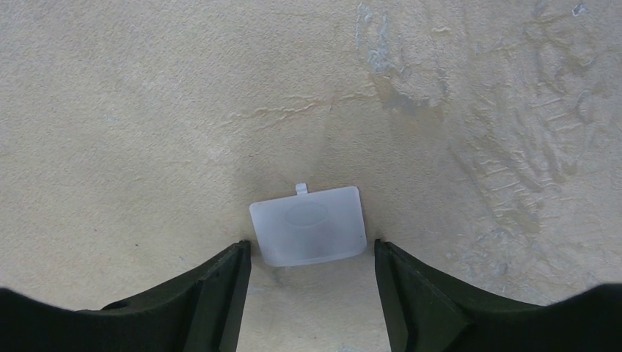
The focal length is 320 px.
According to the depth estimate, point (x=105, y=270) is 6.3 inches from the camera.
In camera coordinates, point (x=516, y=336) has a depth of 1.8 inches.
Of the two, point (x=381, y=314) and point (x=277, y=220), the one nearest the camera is point (x=277, y=220).
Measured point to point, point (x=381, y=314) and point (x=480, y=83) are 4.9 inches apart.
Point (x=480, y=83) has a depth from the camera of 4.8 inches.
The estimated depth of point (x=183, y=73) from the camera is 4.8 inches.
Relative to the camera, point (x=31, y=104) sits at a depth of 5.0 inches.
